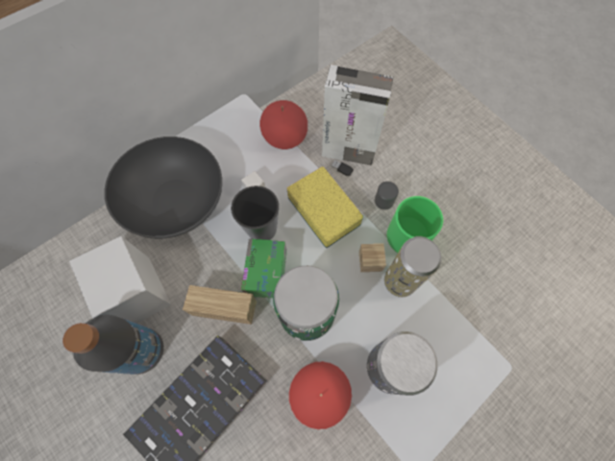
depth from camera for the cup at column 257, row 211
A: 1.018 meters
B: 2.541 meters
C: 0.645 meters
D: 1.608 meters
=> C
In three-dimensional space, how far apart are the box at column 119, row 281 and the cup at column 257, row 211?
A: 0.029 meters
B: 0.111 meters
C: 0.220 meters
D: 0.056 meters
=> C
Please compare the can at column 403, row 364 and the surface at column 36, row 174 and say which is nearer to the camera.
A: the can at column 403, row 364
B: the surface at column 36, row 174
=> A
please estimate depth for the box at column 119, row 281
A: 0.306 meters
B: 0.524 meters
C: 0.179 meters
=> B
